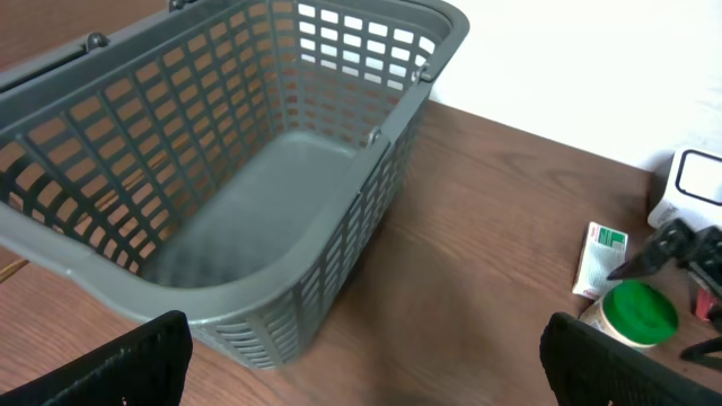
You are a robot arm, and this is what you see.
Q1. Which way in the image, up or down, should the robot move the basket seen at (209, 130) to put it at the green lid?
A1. down

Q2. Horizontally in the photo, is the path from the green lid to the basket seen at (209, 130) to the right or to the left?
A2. left

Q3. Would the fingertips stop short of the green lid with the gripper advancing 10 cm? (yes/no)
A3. Yes.

